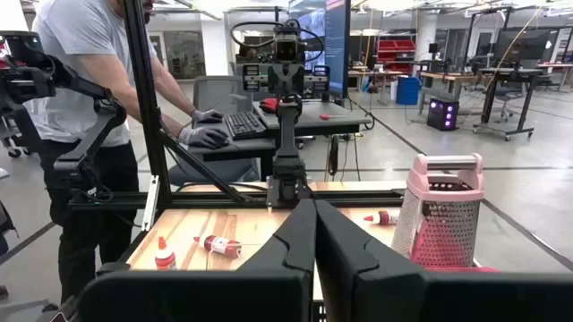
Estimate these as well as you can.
1. Say the depth of the spot at pixel (212, 83). Roughly is fine.
196 cm.
2. As seen in the photo, which lies farther from the camera: the pink grater at (441, 210) or the spot at pixel (451, 29)?
The spot at pixel (451, 29).
3. How much distance lies between the spot at pixel (212, 83) and the pink grater at (441, 210), point to point? Roughly is fine.
176 cm.
4. I want to know how far the spot at pixel (434, 105) is from the camera. Roughly is fine.
443 cm.
5. What's the depth of the spot at pixel (482, 209) in this frame? Roughly is fine.
244 cm.
6. Can you tell how much farther the camera is from the spot at pixel (384, 116) than from the spot at pixel (536, 55)? Roughly is fine.
157 cm.
7. Camera-to-spot at pixel (416, 137) range? Roughly is fine.
418 cm.
8. Give an estimate of the distance between the spot at pixel (384, 116) and the spot at pixel (434, 105). Roughly is fine.
96 cm.
